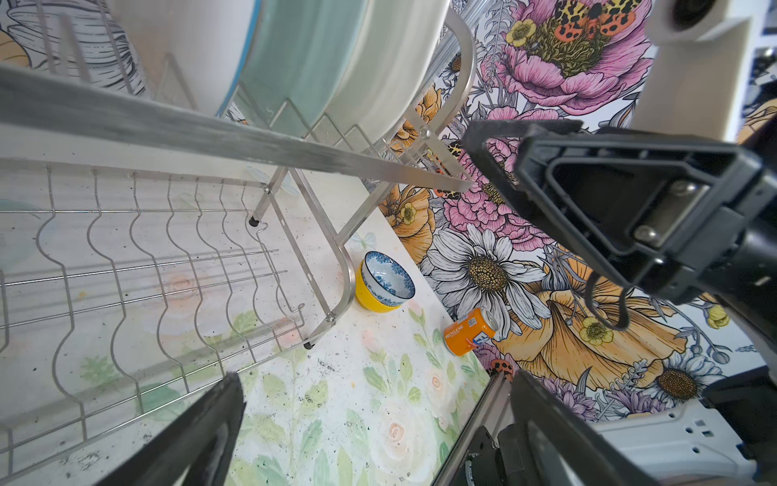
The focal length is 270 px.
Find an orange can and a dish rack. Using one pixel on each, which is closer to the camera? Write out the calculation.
Orange can: pixel (468, 333), depth ≈ 60.1 cm
Dish rack: pixel (160, 286), depth ≈ 34.0 cm
Depths: 34.0 < 60.1
Closer: dish rack
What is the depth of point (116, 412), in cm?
25.5
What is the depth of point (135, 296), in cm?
31.8
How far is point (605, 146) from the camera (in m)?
0.12
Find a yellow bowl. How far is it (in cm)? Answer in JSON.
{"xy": [365, 297], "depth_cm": 51.4}
